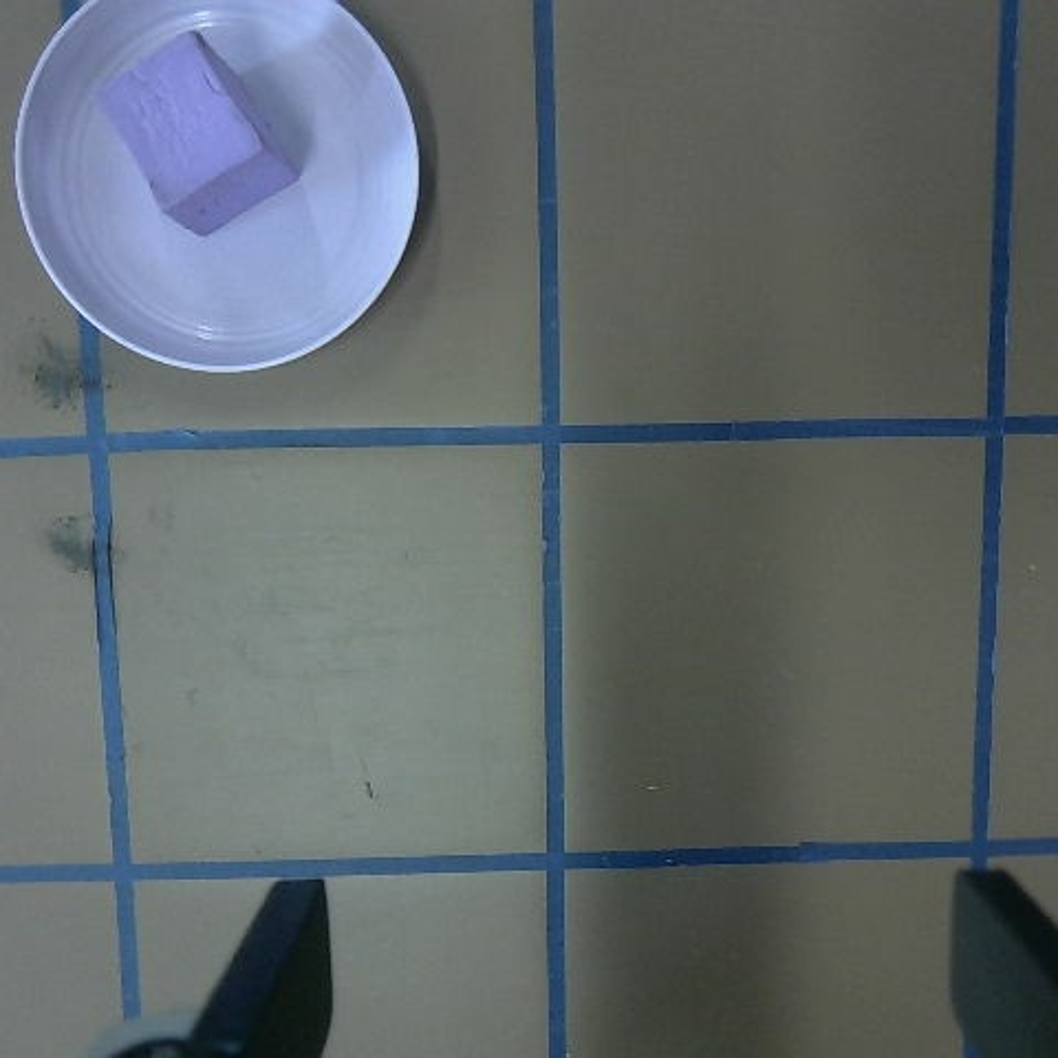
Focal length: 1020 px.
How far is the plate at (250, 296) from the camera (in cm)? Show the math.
Physical size ≈ 19.7 cm
Opposite edges: (18, 186), (417, 186)
Size in the image = 417 − 18 = 399 px
Distance = focal length × physical size ÷ size in the image = 1020 × 19.7 ÷ 399 = 50.4 cm
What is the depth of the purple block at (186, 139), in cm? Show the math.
Physical size ≈ 5.9 cm
Opposite edges: (141, 167), (250, 100)
Size in the image = √((250 − 141)² + (167 − 100)²) = 128 px
Distance = focal length × physical size ÷ size in the image = 1020 × 5.9 ÷ 128 = 47.0 cm
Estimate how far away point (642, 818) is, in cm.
57.2
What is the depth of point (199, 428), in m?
0.54
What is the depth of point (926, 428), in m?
0.55
